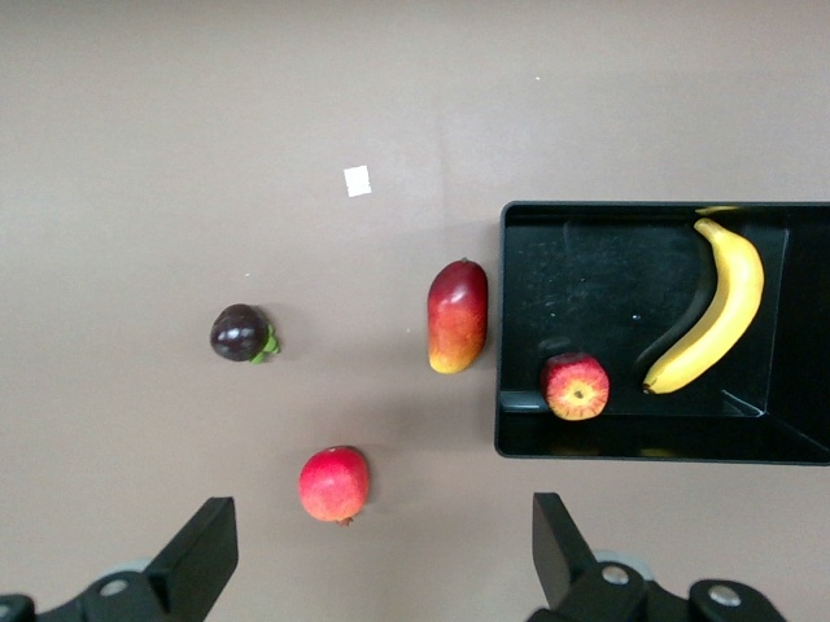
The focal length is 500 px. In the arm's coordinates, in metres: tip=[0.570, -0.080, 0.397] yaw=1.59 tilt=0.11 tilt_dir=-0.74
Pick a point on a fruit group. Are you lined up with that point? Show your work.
Fruit group: at (457, 303)
Spot straight below the gripper: (434, 319)
Gap right in the picture ≈ 0.022 m
Gap up in the picture ≈ 0.018 m
Picture right, in the arm's axes = (cos(yaw), sin(yaw)) = (cos(1.59), sin(1.59)) = (-0.019, 1.000)
Picture up, in the arm's axes = (-sin(yaw), cos(yaw)) = (-1.000, -0.019)
Move = gap right × picture right + gap up × picture up = 0.022 × (-0.019, 1.000) + 0.018 × (-1.000, -0.019) = (-0.018, 0.022) m
New position = tip + move = (0.570, -0.080) + (-0.018, 0.022) = (0.552, -0.058) m
Distance to move = √((-0.018)² + 0.022²) = 0.028 m
Lined up (within 0.02 m)? 0.028 ≥ 0.02, so no
